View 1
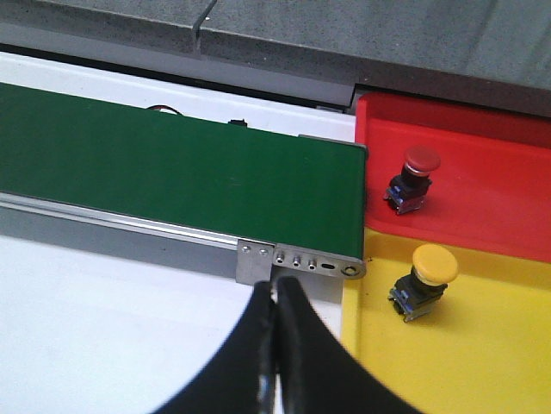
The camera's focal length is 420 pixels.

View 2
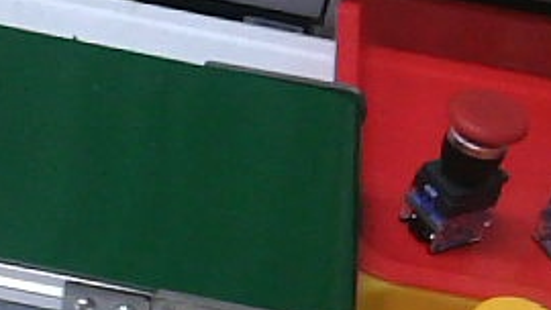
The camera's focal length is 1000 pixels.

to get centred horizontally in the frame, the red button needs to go left.
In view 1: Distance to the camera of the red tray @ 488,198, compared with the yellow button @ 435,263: farther.
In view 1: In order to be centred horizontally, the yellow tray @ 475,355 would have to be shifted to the left.
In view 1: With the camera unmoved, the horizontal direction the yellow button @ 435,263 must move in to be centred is left.
